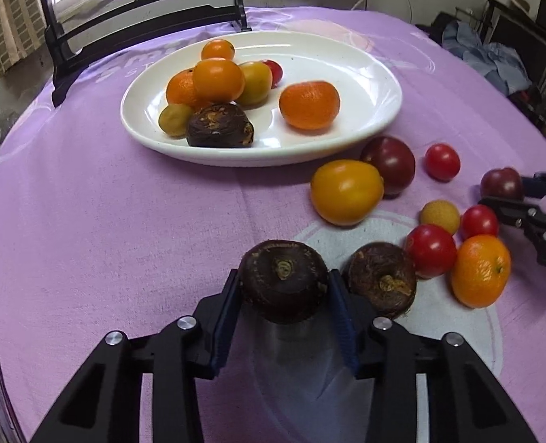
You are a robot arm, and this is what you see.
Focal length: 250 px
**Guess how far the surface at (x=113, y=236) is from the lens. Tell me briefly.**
Looks like 14.2 centimeters.

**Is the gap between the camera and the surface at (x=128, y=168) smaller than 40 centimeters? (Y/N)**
Y

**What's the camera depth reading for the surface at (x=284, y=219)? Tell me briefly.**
The depth is 14.8 centimeters.

